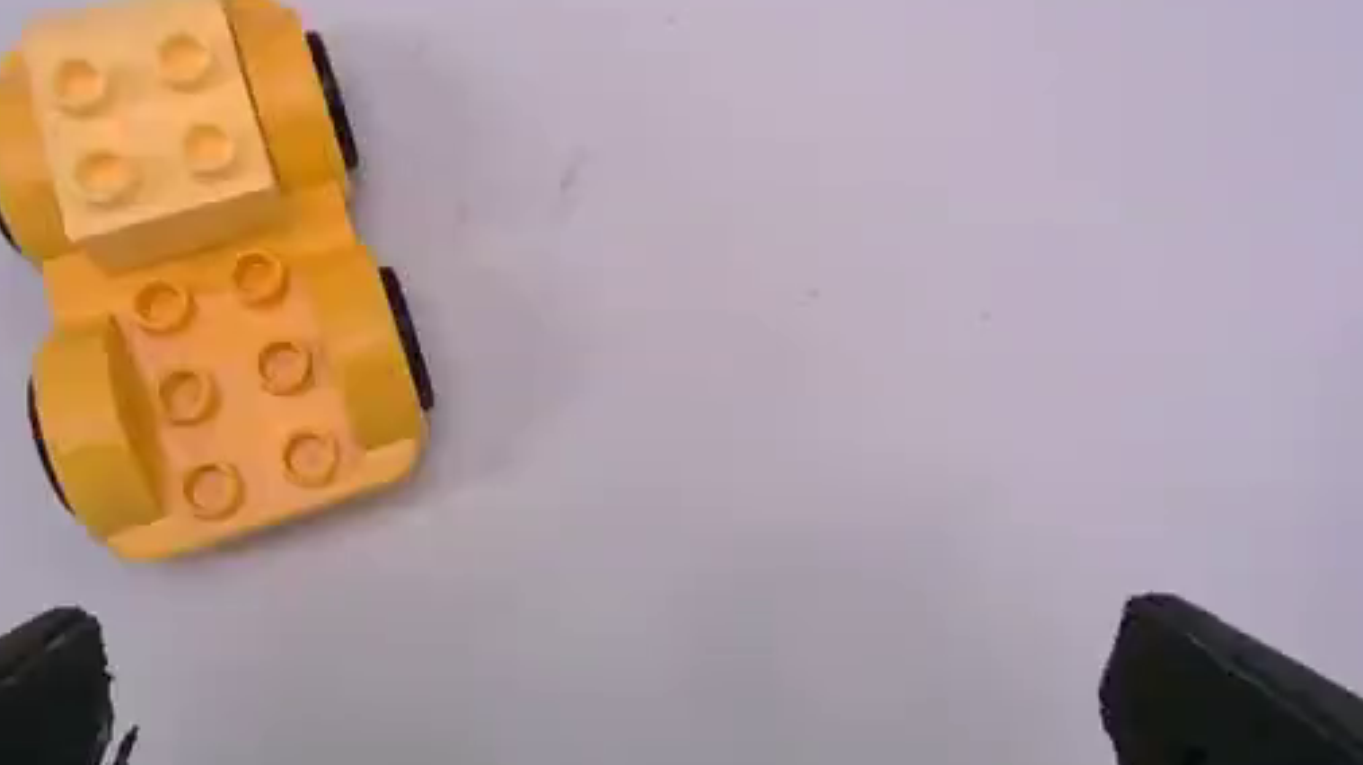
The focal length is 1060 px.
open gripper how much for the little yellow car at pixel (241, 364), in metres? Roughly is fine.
0.05 m
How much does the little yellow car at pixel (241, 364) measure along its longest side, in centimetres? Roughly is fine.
9 cm
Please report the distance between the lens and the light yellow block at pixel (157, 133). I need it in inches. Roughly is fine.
7 in
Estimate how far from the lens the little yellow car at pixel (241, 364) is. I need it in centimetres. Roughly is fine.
17 cm
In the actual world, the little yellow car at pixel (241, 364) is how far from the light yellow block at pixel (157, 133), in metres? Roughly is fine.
0.04 m
